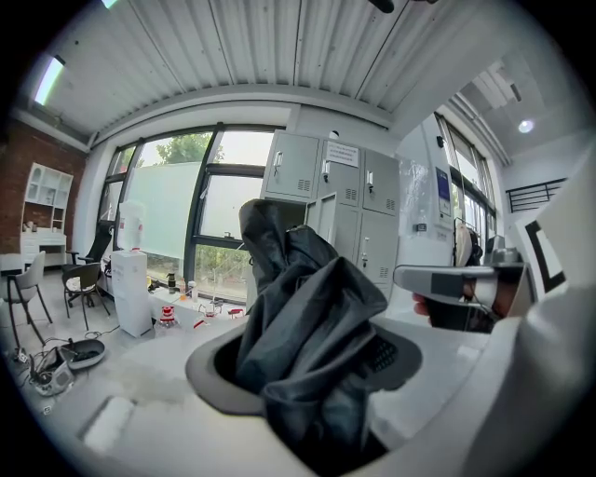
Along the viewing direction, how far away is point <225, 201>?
about 139.3 centimeters

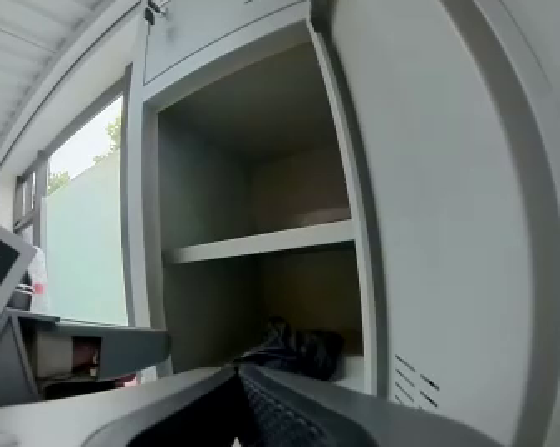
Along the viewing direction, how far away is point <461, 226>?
about 9.3 centimeters

